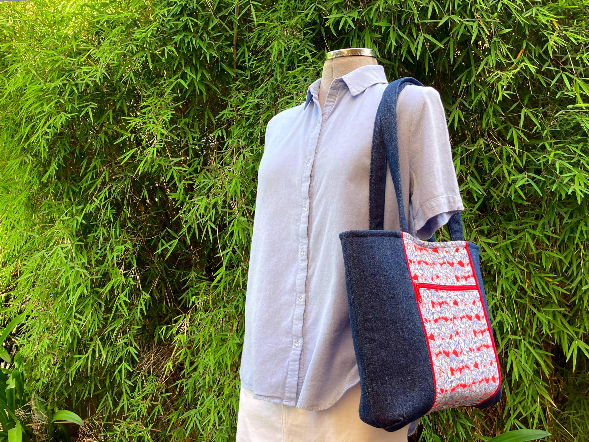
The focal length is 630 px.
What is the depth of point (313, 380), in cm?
127.0
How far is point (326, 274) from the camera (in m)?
1.31
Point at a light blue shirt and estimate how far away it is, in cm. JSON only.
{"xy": [314, 226], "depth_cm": 135.8}
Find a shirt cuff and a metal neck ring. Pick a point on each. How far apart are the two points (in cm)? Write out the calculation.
Shirt cuff: pixel (435, 214), depth ≈ 123.5 cm
Metal neck ring: pixel (350, 53), depth ≈ 144.9 cm
Offset across the image ≈ 40.8 cm
Depth offset = 144.9 - 123.5 = 21.4 cm
Straight-line distance = √(offset across the image² + depth offset²) = √(40.8² + 21.4²) = 46.1 cm
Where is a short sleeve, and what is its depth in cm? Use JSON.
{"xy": [430, 163], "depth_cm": 125.0}
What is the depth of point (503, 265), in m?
1.98
